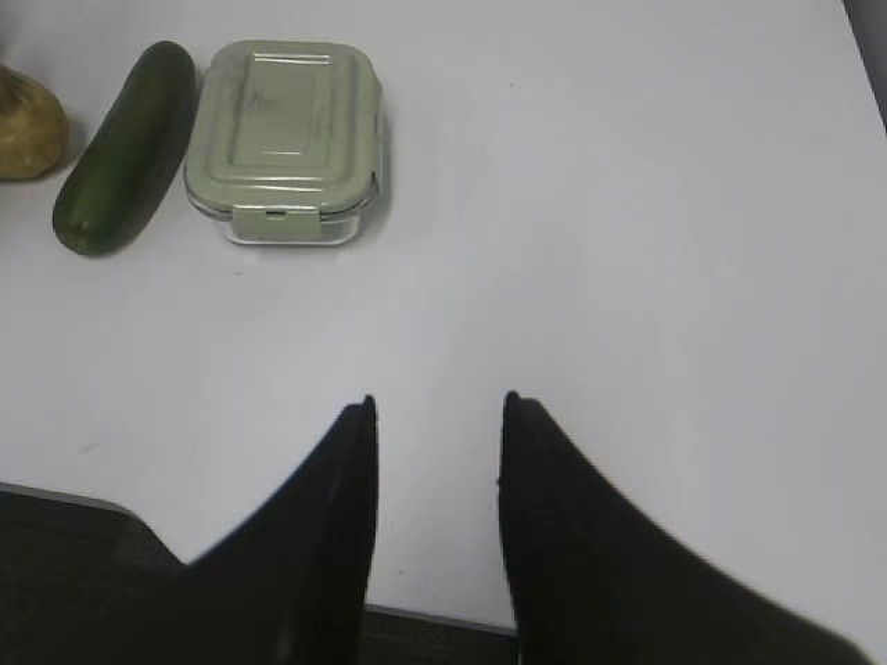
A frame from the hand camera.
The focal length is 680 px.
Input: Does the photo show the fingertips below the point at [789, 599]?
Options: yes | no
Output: no
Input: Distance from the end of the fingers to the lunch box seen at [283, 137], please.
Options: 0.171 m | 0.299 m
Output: 0.299 m
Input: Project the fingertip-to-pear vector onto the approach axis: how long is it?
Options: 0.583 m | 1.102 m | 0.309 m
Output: 0.309 m
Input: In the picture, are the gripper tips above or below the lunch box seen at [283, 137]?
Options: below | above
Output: below
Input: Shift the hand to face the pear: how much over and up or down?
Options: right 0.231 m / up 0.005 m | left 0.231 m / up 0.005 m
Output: left 0.231 m / up 0.005 m
